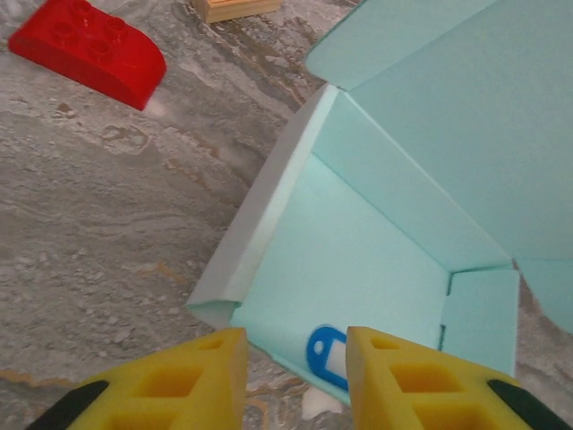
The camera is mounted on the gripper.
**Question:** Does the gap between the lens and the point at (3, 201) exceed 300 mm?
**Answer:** No

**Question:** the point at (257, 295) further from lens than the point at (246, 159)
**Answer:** No

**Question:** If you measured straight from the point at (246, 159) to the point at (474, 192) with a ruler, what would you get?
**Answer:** About 120 mm, straight-line.

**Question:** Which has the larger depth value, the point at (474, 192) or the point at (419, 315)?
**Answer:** That's the point at (419, 315).

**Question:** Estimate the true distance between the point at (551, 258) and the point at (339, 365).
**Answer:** 124 mm

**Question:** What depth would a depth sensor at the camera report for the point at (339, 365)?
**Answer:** Close to 164 mm.

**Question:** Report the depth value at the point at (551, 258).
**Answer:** It's 181 mm away.

